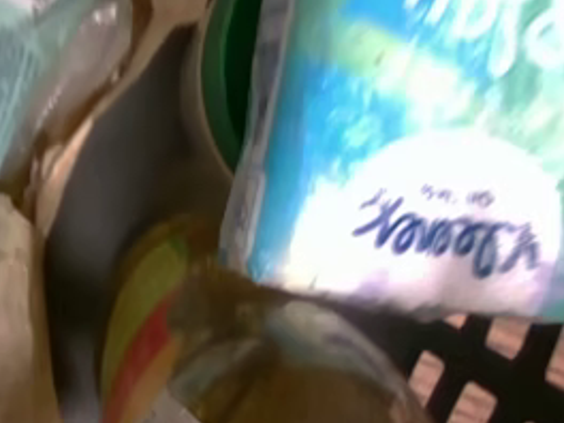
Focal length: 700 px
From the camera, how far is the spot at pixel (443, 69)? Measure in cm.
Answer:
9.4 cm
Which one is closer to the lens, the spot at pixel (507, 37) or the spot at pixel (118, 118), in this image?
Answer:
The spot at pixel (507, 37)
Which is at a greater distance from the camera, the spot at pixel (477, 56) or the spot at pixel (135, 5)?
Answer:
The spot at pixel (135, 5)
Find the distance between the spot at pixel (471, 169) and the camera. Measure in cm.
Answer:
9.7 cm
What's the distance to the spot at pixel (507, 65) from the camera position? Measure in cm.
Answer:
9.6 cm
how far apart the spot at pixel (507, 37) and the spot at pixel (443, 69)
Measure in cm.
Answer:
1.0 cm
